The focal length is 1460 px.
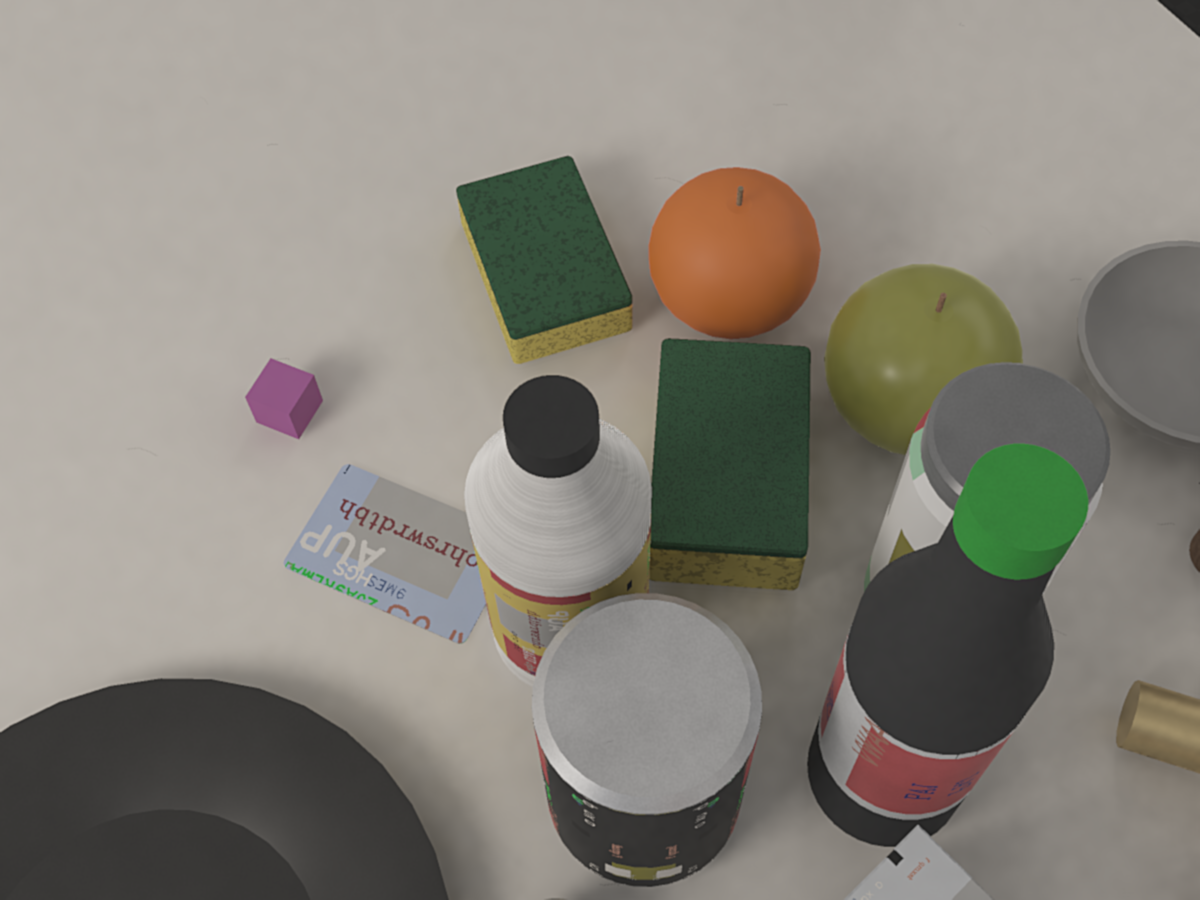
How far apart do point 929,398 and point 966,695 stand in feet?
0.60

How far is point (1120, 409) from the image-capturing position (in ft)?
1.99

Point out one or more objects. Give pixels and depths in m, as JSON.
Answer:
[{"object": "bottle", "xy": [555, 517], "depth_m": 0.468}]

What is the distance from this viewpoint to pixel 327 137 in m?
0.72

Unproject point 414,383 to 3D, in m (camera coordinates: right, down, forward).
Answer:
(-0.083, -0.030, 0.653)

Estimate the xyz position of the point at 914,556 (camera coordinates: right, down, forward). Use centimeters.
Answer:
(9.3, 3.1, 43.0)

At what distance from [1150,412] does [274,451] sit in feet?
1.25

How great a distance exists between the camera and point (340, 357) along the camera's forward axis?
661mm

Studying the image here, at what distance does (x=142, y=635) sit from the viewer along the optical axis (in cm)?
59.7

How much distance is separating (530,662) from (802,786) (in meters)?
0.12

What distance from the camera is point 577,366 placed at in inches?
25.84

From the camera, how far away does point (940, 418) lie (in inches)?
18.98

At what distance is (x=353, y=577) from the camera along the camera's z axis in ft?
1.99

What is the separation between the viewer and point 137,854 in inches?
21.65

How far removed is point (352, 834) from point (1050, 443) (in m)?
0.29

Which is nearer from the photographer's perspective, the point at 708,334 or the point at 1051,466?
the point at 1051,466

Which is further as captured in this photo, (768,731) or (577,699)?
(768,731)

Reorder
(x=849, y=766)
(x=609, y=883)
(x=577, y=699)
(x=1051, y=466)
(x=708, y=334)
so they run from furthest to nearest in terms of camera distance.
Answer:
1. (x=708, y=334)
2. (x=609, y=883)
3. (x=849, y=766)
4. (x=577, y=699)
5. (x=1051, y=466)
